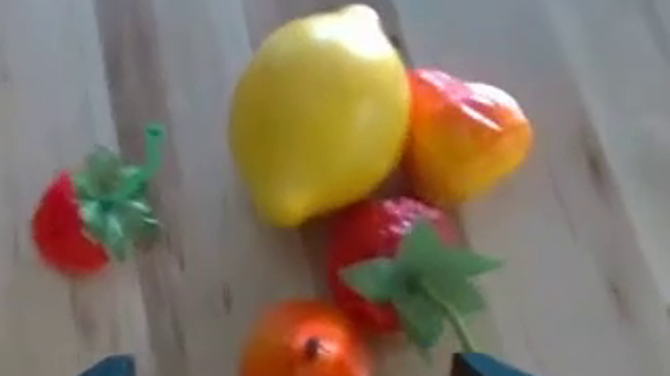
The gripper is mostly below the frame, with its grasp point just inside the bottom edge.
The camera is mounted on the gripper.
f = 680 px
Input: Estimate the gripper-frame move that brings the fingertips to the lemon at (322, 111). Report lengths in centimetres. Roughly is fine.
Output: right 1cm, up 3cm and forward 6cm
